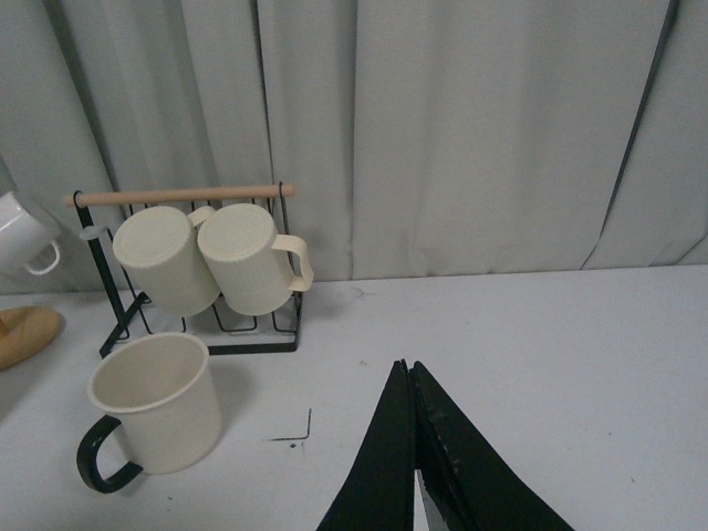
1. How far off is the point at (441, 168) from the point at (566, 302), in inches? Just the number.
9.8
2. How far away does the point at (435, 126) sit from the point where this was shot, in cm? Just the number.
50.3
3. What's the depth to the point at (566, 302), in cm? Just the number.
58.6
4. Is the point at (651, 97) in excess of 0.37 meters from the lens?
yes
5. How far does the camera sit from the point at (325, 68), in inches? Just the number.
18.3
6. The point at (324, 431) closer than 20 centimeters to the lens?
no
